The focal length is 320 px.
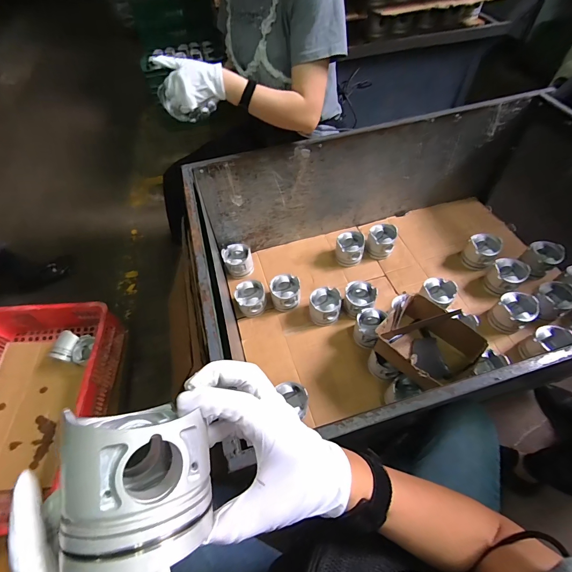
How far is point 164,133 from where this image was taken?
2218mm

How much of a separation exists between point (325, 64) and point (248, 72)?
24.5cm

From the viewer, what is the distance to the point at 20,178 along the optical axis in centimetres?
201.1

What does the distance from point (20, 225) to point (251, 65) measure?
4.104ft

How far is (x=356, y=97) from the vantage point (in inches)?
56.03

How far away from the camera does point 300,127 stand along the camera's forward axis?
2.649ft

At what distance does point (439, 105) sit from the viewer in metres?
1.476

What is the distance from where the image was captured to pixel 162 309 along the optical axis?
1433mm

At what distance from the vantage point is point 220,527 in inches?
8.47

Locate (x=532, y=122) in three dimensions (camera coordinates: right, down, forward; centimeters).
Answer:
(78.9, -52.3, 102.2)

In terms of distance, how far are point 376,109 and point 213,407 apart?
158.0cm

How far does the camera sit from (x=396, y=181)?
1.069 meters

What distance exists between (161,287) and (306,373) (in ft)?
3.565

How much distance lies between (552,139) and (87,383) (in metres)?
1.562

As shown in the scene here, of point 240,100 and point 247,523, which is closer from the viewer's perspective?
point 247,523

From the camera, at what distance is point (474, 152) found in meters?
1.039

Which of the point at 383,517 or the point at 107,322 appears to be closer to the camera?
the point at 383,517

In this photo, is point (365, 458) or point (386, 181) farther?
point (386, 181)

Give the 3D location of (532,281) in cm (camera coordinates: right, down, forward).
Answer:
(78.8, -1.1, 100.9)

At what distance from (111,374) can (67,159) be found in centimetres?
186.3

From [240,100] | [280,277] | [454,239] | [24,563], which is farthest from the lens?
[454,239]

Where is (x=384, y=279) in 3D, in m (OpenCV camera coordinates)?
(0.320, -0.020, 1.024)

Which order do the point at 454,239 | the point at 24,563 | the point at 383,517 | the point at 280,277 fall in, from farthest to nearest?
the point at 454,239
the point at 280,277
the point at 383,517
the point at 24,563
